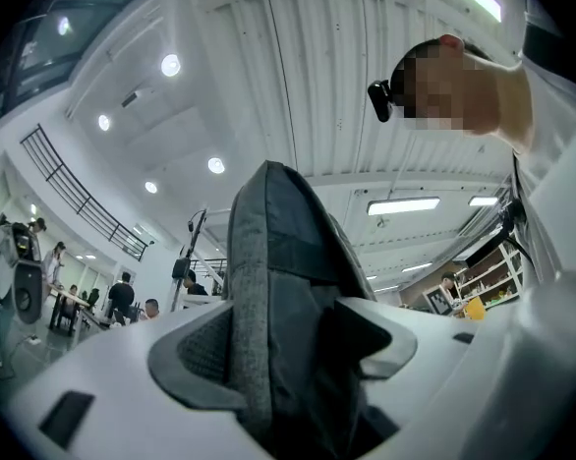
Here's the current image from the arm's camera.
Question: How far from the camera would you say pixel (167, 196) is (cm)?
Answer: 182

Question: camera to pixel (366, 175) distance pls
Use cm.
Answer: 150

Question: How far is pixel (366, 175) from pixel (400, 135) (cm)?
Answer: 57

Question: Depth reading at pixel (161, 137) (cm)?
Answer: 115

Question: How far back from the lens is pixel (268, 136) (cm)?
Answer: 122

Question: Pixel (400, 135) is how far from the camera (cm)?
Answer: 115

Question: Along the optical axis, what's the offset from pixel (333, 108) to pixel (351, 159) (cm)?
Answer: 39

